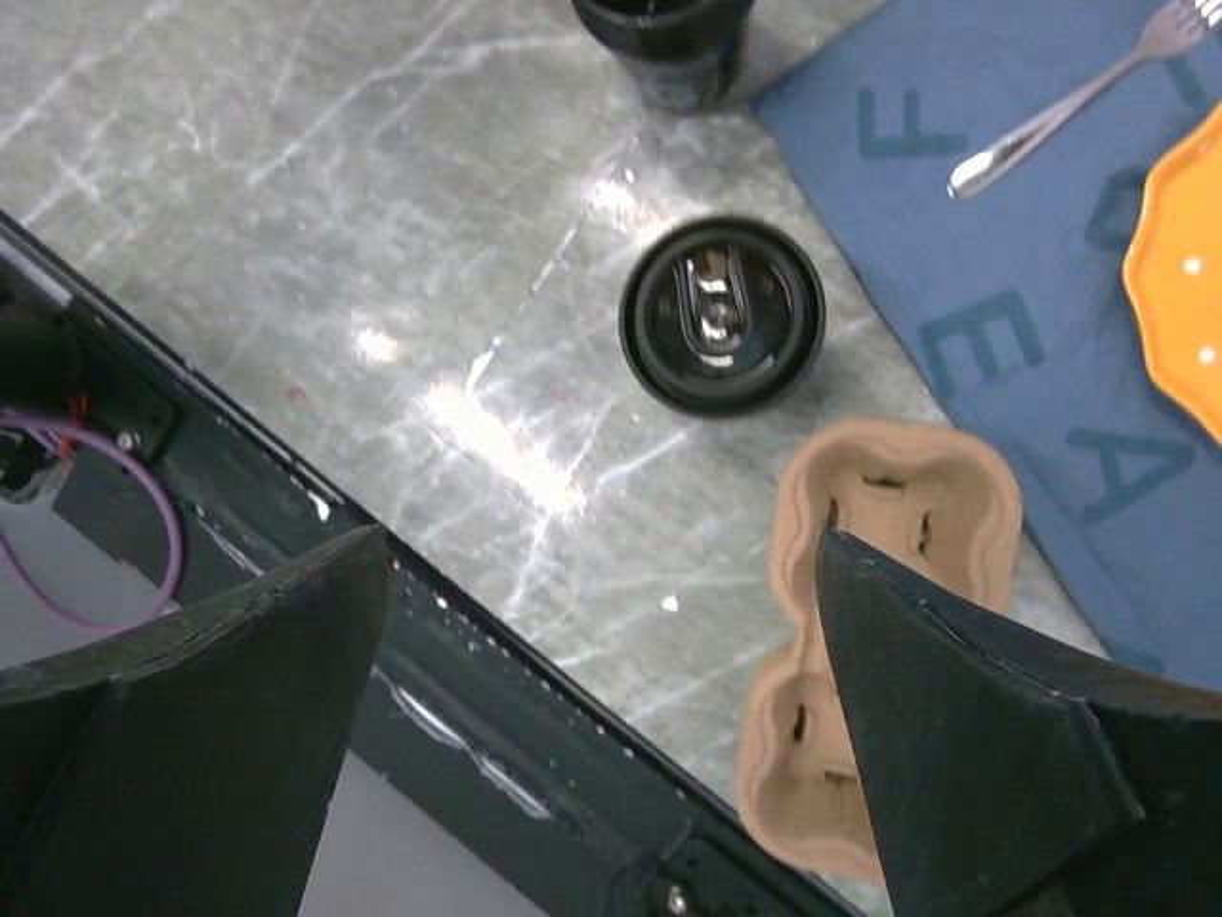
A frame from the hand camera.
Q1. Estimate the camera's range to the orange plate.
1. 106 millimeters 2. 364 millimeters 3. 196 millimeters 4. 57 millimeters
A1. 2

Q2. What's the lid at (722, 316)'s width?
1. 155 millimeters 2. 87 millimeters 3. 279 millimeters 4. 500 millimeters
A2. 2

